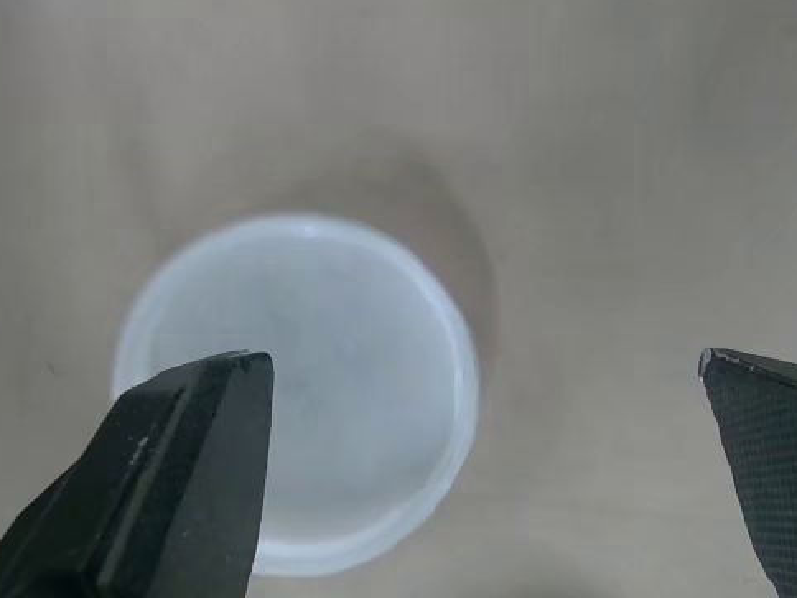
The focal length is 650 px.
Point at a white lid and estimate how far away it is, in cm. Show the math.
Location: (363, 331)
Opposite edges: (198, 241), (422, 519)
Apparent span = √((422 − 198)² + (519 − 241)²) = 357 px
True span ≈ 6.8 cm
Distance = focal length × true span ÷ apparent span = 650 × 6.8 ÷ 357 = 12.4 cm
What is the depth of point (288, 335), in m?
0.121
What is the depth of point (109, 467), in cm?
6.2
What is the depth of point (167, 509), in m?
0.061
